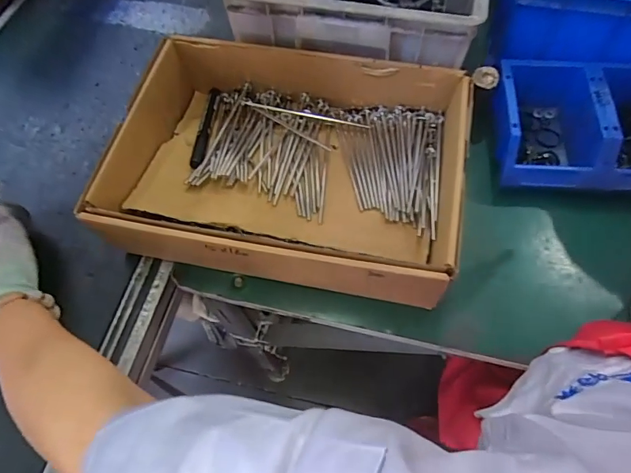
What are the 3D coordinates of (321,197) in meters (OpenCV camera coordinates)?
(0.007, -0.043, 0.473)

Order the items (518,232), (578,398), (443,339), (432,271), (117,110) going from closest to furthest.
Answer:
(578,398)
(432,271)
(443,339)
(518,232)
(117,110)

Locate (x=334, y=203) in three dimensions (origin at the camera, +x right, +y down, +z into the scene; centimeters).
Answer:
(2.1, -3.6, 47.1)

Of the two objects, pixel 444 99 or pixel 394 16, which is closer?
pixel 394 16

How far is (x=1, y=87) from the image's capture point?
646 millimetres

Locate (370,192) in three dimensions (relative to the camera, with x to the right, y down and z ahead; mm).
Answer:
(62, -50, 480)

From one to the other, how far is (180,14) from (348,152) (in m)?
0.42

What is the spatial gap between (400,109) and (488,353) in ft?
1.00

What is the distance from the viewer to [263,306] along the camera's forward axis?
1.558ft

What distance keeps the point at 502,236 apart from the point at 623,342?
0.29 metres

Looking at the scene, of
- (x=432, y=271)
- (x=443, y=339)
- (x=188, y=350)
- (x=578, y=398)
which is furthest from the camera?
(x=188, y=350)

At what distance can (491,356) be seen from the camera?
436mm

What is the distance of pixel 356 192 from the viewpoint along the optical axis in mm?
481

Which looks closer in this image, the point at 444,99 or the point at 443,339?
the point at 443,339

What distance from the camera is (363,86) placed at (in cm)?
52.2

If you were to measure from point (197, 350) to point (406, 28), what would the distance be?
97.7cm

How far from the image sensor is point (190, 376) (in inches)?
44.43

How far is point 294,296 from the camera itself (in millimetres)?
473

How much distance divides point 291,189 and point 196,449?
0.33 meters

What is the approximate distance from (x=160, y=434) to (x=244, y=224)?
0.27 meters

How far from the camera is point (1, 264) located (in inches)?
15.09

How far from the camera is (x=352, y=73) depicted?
0.51 meters

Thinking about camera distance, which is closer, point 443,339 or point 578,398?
point 578,398
